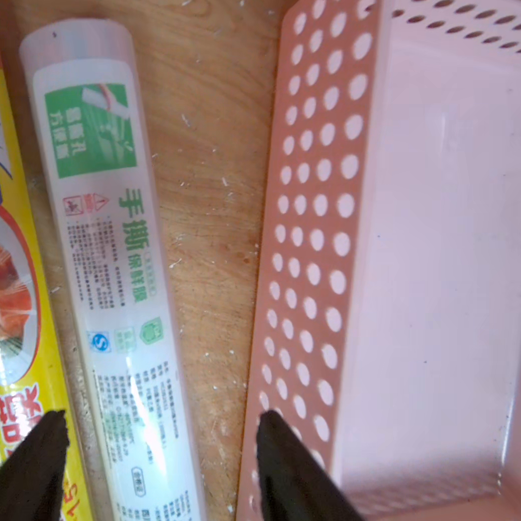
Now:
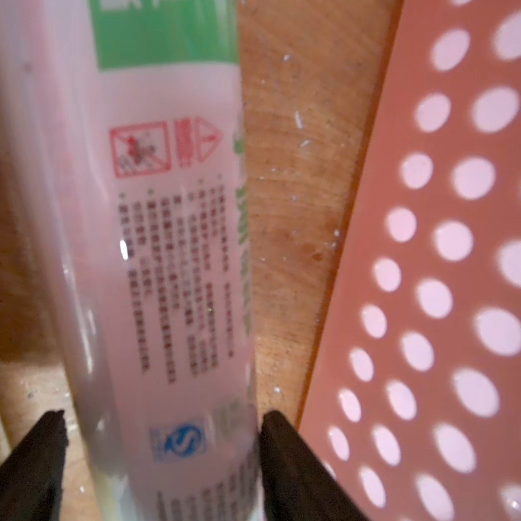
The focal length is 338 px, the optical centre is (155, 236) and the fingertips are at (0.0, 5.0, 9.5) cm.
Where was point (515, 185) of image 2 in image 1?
[312, 204]
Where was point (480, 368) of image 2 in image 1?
[312, 297]
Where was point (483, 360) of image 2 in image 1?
[312, 293]
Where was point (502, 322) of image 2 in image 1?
[314, 269]
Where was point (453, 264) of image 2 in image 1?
[298, 247]
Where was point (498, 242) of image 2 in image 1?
[310, 232]
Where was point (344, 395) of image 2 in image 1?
[266, 341]
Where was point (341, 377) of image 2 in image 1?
[265, 331]
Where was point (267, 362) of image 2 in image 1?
[222, 331]
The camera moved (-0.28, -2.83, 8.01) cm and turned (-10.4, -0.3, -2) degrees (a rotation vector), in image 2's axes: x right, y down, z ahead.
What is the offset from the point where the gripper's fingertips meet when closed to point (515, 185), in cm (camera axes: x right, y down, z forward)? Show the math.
Match in image 1: (312, 204)
Lens distortion: small
Corrected for the turn = (312, 204) rotated by (10.4, 0.3, 2) degrees = (322, 146)
Disparity in x = 322 - 515 = -193 px
Pixels from centre = 322 - 155 = 167 px
Depth = (focal length · move right - pixels from centre · move ahead) / disparity = (338 · (-0.28) - 167 · 8.01) / (-193) = (-94.64 - 1337.67) / (-193) = -1432.31 / (-193) = 7.4 cm
Right of the camera = (x - centre x) · depth / focal length = (515 - 155) · 7.4 / 338 = 7.9 cm
Down from the camera = (y - centre y) · depth / focal length = (185 - 236) · 7.4 / 338 = -1.1 cm
Offset = (right, down, depth) - fingertips = (7.9, -1.1, 7.4) - (0.0, 5.0, 9.5) = (7.9, -6.1, -2.1) cm
Is that point where the fingertips would close? no
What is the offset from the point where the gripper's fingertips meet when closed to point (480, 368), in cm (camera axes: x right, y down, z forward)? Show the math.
Match in image 1: (312, 297)
Lens distortion: small
Corrected for the turn = (312, 297) rotated by (10.4, 0.3, 2) degrees = (310, 240)
Disparity in x = 310 - 480 = -170 px
Pixels from centre = 310 - 155 = 155 px
Depth = (focal length · move right - pixels from centre · move ahead) / disparity = (338 · (-0.28) - 155 · 8.01) / (-170) = (-94.64 - 1241.55) / (-170) = -1336.19 / (-170) = 7.9 cm
Right of the camera ≈ 7.6 cm
Down from the camera ≈ 2.9 cm
Offset = (right, down, depth) - fingertips = (7.6, 2.9, 7.9) - (0.0, 5.0, 9.5) = (7.6, -2.1, -1.6) cm
Is that point where the fingertips would close? no
